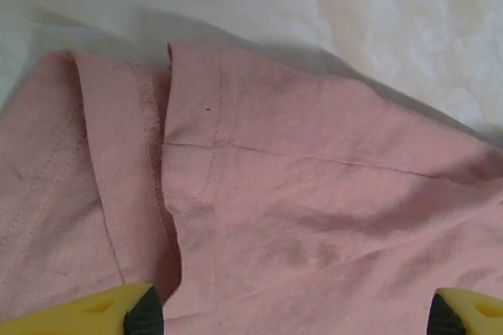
Operator: Is the pink cloth at (295, 211) within a radius of 20 cm around the gripper fingertips?
Robot: yes
